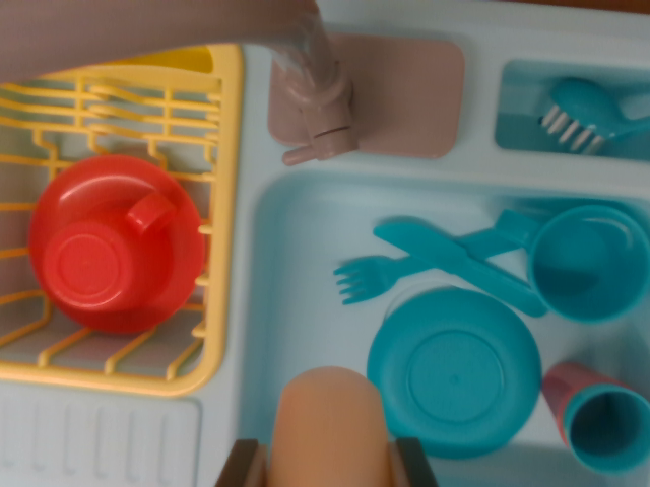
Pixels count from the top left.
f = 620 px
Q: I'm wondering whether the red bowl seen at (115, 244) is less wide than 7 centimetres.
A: No
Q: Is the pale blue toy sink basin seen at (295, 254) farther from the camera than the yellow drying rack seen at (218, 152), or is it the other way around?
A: The pale blue toy sink basin
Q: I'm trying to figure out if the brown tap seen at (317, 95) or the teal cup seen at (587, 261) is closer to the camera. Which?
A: The brown tap
